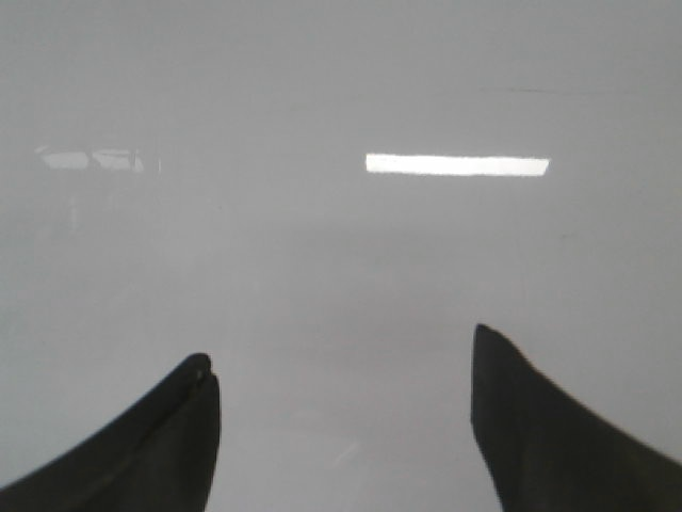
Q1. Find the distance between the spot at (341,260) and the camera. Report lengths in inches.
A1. 14.1 inches.

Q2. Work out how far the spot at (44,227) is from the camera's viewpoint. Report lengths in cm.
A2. Around 38.5 centimeters.

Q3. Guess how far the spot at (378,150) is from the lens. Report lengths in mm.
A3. About 354 millimeters.

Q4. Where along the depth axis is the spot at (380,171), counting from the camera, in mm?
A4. The camera is 354 millimeters from the spot at (380,171).

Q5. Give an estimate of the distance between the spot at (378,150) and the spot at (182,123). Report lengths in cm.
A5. Approximately 14.0 centimeters.

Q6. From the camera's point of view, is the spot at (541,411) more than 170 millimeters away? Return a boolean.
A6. false

